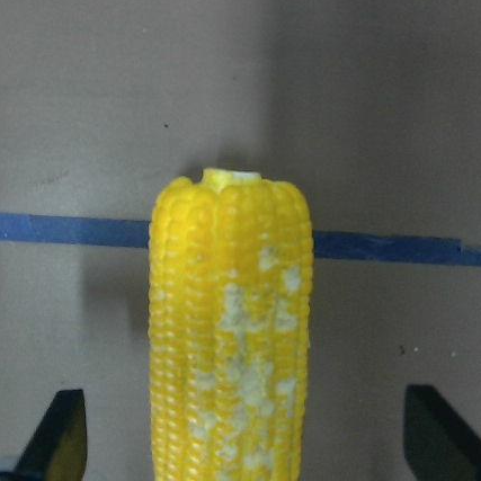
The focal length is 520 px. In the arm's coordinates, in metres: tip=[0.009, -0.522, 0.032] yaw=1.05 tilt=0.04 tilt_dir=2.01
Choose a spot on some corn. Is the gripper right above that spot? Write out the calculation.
Corn: at (231, 233)
Going straight down, the gripper lands at: (240, 399)
Gap right in the picture ~ -0.003 m
Gap up in the picture ~ 0.053 m
Picture right, in the arm's axes = (cos(yaw), sin(yaw)) = (cos(1.05), sin(1.05)) = (0.498, 0.867)
Picture up, in the arm's axes = (-sin(yaw), cos(yaw)) = (-0.867, 0.498)
Move = gap right * picture right + gap up * picture up = -0.003 * (0.498, 0.867) + 0.053 * (-0.867, 0.498) = (-0.047, 0.024) m
Target = tip + move = (0.009, -0.522) + (-0.047, 0.024) = (-0.038, -0.498) m
Distance to move = sqrt((-0.047)**2 + 0.024**2) = 0.053 m
Lined up (within 0.02 m)? 0.053 >= 0.02, so no
